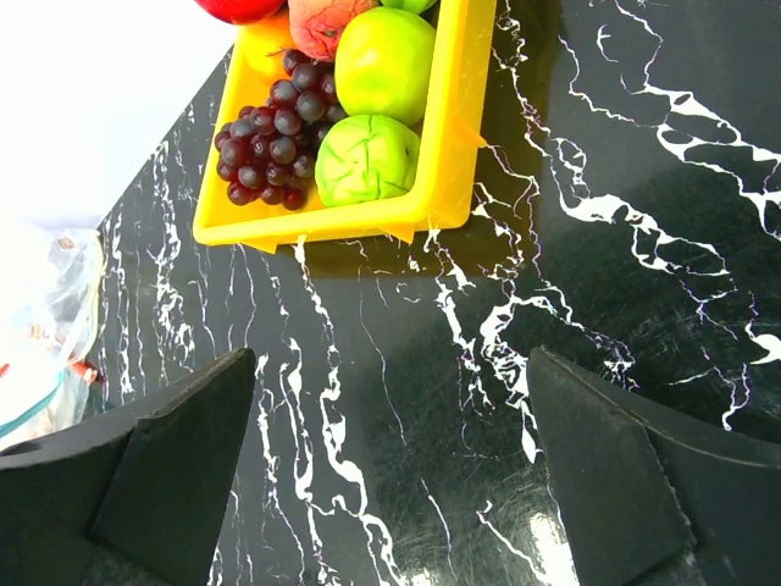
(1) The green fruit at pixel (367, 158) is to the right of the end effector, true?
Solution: no
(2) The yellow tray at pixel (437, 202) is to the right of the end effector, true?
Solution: yes
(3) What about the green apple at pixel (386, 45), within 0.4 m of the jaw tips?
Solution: yes
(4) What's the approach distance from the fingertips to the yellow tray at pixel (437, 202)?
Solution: Approximately 11.8 cm.
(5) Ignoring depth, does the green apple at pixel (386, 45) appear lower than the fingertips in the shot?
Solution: No.
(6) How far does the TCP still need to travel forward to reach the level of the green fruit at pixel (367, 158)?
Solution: It's 16.1 cm.
